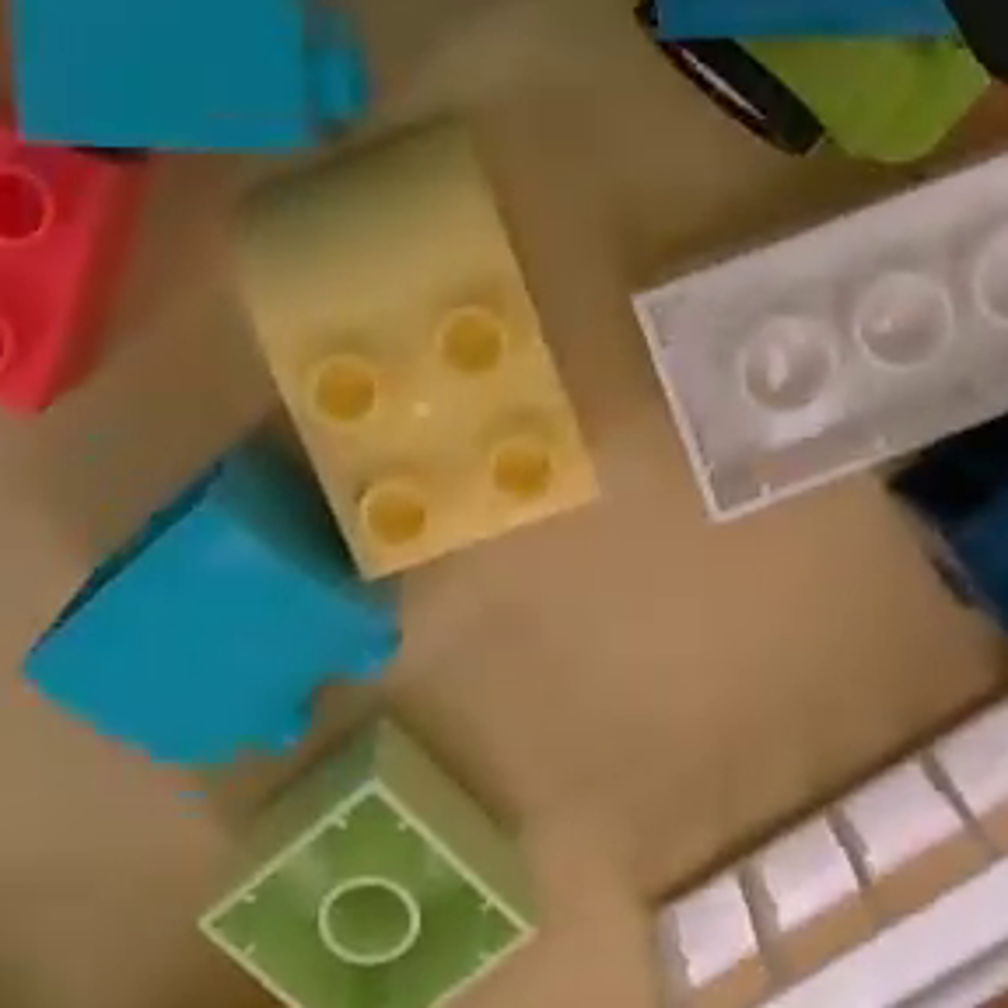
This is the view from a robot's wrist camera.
Operator: Determine whether the pale yellow block at <414, 337> is narrower than 1.6 centimeters. Yes or no?
Robot: No
Operator: real length of the pale yellow block at <414, 337> (centimeters)?
Robot: 5.3 centimeters
Operator: i need the depth for the light green block at <372, 894>
In centimeters, please.
Robot: 18.9 centimeters
